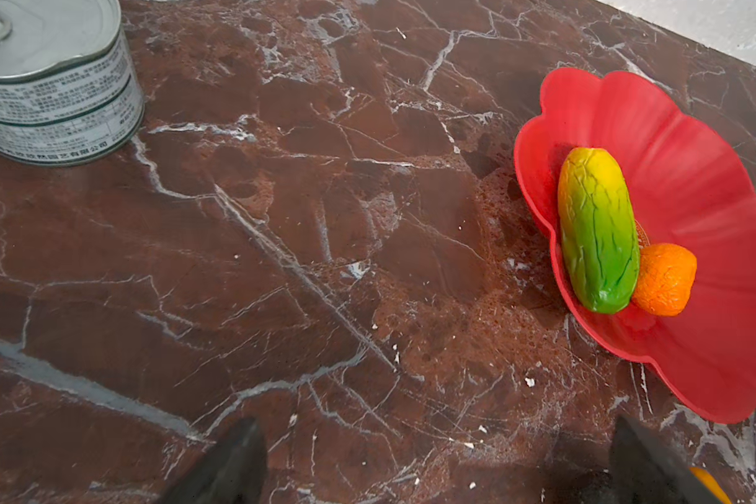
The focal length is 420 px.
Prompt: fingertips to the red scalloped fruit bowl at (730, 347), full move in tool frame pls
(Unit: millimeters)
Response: 210 millimeters right, 131 millimeters down and 157 millimeters forward

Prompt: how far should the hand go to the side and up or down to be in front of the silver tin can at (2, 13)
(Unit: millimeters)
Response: 184 millimeters left and 75 millimeters up

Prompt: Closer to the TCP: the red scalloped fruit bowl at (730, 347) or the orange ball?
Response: the orange ball

